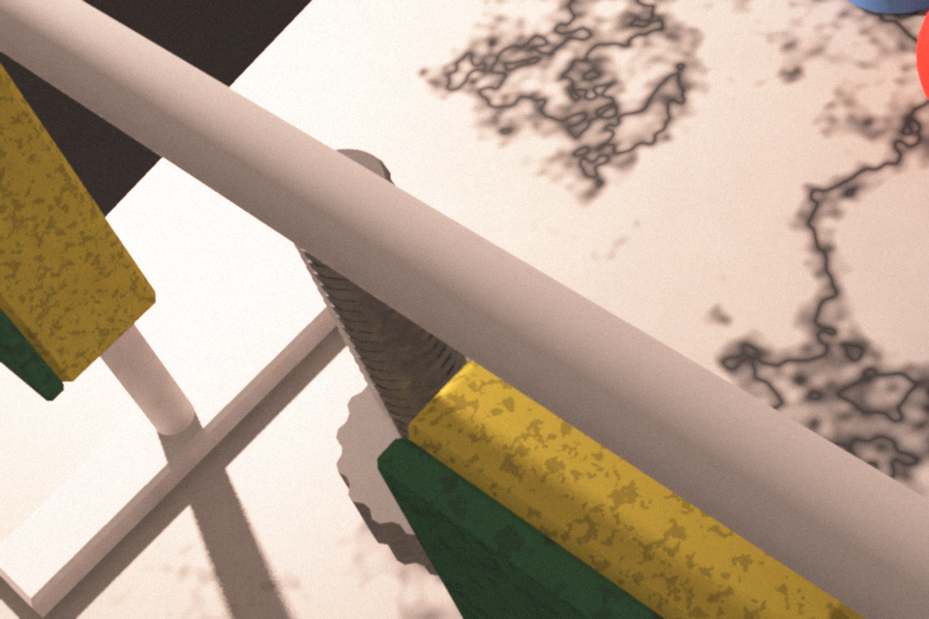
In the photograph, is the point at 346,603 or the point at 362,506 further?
the point at 346,603

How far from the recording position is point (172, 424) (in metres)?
0.52

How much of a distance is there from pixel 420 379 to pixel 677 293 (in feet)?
0.86

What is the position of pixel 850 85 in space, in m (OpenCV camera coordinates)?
(0.147, -0.086, 0.559)

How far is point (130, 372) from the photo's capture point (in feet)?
1.61

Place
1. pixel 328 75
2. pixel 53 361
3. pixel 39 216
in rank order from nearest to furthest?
pixel 39 216, pixel 53 361, pixel 328 75

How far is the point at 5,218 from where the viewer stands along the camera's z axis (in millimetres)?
337

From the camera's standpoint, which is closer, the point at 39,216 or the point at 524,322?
the point at 524,322

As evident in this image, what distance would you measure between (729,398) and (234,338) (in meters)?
0.38

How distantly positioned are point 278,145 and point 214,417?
312 millimetres

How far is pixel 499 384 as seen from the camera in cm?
21.9

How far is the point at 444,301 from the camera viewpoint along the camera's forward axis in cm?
20.0

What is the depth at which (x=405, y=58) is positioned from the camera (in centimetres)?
62.5

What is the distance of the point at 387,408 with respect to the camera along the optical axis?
0.28 meters

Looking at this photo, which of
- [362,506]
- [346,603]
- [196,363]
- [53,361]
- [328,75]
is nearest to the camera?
[362,506]

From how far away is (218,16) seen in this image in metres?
1.70

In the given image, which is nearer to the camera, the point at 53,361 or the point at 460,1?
the point at 53,361

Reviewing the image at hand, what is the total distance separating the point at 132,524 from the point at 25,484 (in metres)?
0.05

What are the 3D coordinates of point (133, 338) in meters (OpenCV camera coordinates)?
(-0.109, 0.010, 0.482)

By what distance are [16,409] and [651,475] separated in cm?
42.4

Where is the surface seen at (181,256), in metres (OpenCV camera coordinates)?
(-0.114, -0.021, 0.588)

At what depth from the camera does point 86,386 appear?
56.0cm
